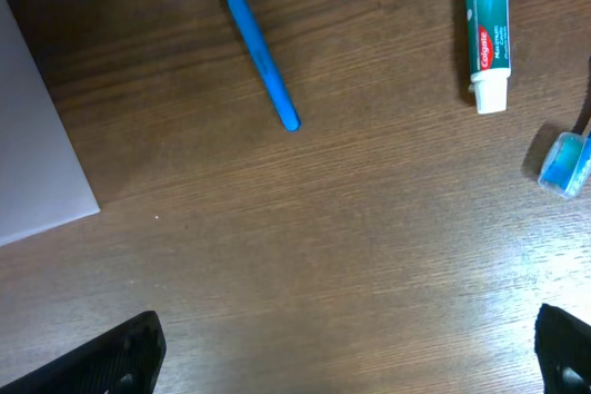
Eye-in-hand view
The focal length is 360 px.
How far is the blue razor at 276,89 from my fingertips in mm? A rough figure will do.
173 millimetres
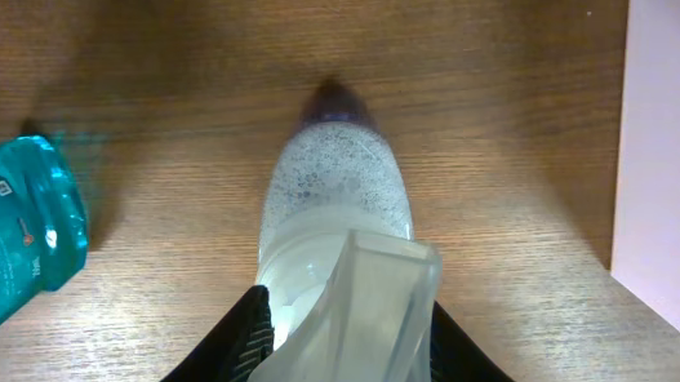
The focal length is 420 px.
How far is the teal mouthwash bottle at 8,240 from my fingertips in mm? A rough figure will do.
155 millimetres
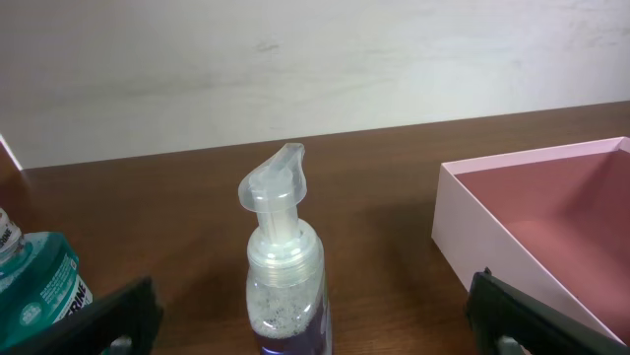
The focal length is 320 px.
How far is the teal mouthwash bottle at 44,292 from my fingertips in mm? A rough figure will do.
174 millimetres
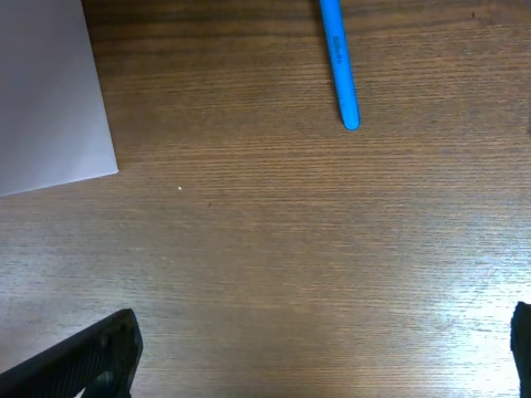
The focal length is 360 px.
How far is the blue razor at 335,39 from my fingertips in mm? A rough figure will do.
165 millimetres
